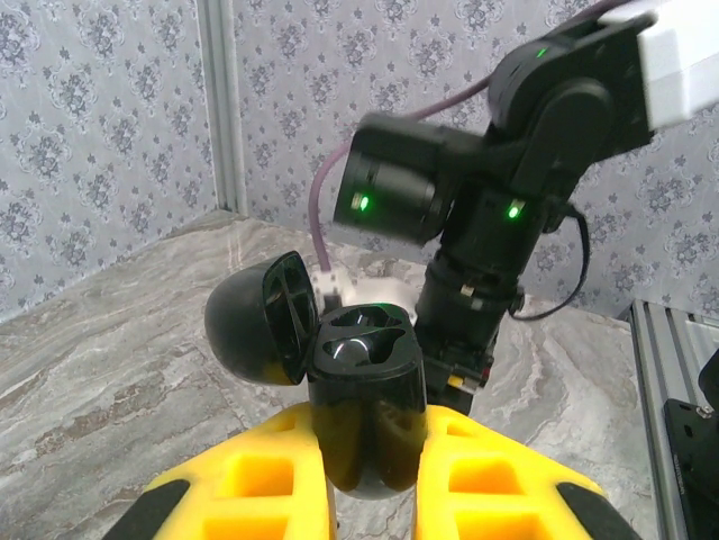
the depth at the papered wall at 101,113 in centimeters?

Maybe 59.2 centimetres.

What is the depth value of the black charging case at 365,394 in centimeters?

Approximately 6.8 centimetres.

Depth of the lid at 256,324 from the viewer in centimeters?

Around 6.9 centimetres.

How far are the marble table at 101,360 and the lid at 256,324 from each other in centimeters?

49.9 centimetres

